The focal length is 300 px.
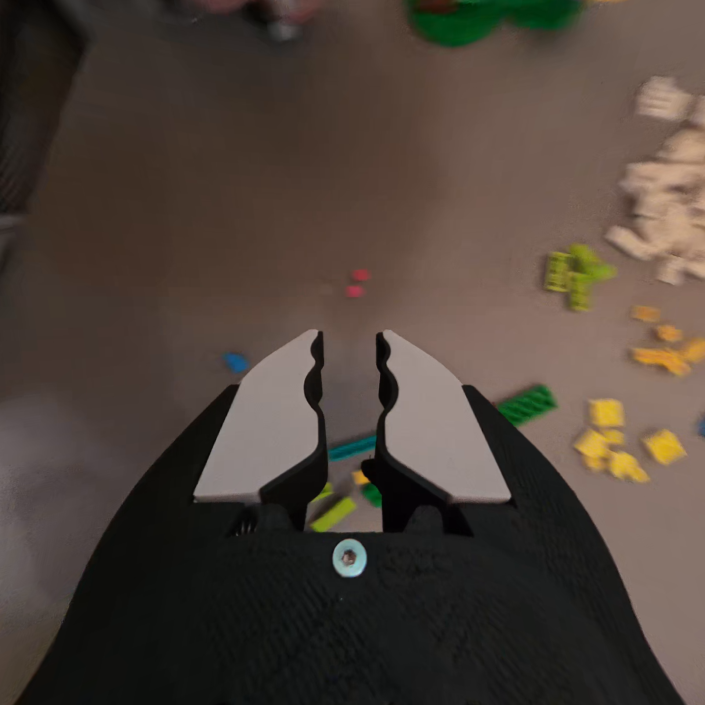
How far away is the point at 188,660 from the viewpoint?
4.0cm

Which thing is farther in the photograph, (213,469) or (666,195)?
(666,195)

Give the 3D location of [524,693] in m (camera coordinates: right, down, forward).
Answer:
(0.022, 0.043, 0.037)

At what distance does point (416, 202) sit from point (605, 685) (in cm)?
21.3

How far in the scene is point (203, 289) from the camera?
200 millimetres

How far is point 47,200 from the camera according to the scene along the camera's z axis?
19.9cm

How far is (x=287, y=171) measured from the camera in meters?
0.197

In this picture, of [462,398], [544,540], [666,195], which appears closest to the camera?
[544,540]

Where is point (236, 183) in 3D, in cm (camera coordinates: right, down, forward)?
(-7.7, -11.3, 19.7)

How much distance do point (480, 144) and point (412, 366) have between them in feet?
0.589

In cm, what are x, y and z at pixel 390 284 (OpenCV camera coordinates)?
(2.5, -4.6, 19.8)

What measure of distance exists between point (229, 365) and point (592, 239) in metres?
0.255

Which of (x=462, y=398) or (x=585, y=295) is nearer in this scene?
(x=462, y=398)

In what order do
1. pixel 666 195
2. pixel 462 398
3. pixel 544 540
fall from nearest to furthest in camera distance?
pixel 544 540
pixel 462 398
pixel 666 195

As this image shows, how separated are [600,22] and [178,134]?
28.3 centimetres

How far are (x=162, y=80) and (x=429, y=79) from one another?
0.577ft

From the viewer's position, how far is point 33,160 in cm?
19.8

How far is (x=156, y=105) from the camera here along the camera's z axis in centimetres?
19.6

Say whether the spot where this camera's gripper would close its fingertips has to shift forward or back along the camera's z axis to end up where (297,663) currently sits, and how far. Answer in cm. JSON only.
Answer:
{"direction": "back", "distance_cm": 10.5}

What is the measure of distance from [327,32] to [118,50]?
0.455 ft

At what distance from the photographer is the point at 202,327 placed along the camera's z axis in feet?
0.659

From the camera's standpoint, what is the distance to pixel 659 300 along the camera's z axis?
0.637 feet

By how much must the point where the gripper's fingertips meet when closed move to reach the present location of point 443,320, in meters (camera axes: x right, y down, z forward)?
(0.061, -0.013, 0.054)

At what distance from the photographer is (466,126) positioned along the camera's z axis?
194 mm

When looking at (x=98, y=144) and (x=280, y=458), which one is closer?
(x=280, y=458)

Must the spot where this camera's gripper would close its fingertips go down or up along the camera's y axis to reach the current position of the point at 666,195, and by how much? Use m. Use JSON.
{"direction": "up", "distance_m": 0.091}

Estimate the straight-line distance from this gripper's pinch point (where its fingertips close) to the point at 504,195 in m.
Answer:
0.147
